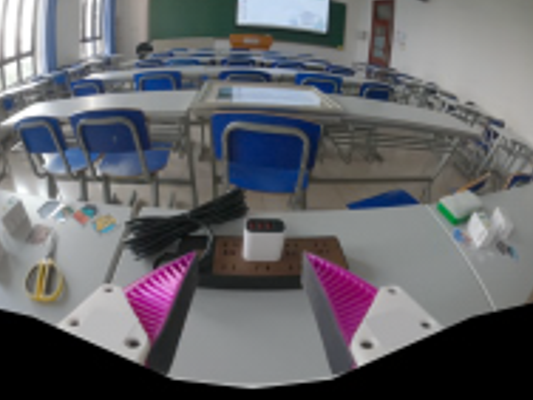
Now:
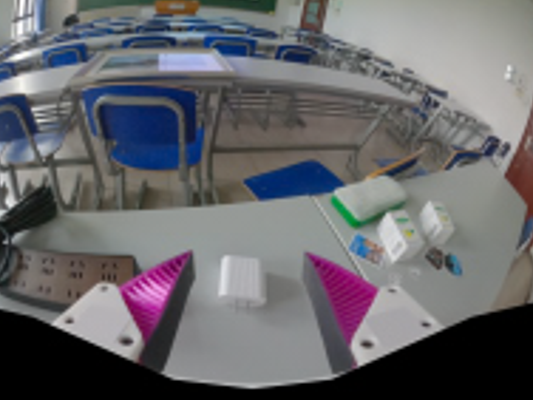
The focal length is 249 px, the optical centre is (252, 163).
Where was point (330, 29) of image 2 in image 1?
[396, 64]
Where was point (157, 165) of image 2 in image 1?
[269, 188]
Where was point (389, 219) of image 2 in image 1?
[475, 217]
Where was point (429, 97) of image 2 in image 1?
[490, 129]
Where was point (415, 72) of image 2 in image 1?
[476, 104]
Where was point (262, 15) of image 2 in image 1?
[331, 50]
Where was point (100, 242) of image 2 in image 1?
[292, 232]
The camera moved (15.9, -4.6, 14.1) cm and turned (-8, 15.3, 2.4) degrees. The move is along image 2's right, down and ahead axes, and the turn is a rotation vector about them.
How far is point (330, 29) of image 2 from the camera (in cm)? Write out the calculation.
Match in image 1: (396, 64)
Lens distortion: too large to triangulate
Depth ~ 492.4 cm
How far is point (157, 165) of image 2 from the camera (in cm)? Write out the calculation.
Match in image 1: (269, 188)
Lens distortion: too large to triangulate
Depth ~ 90.9 cm
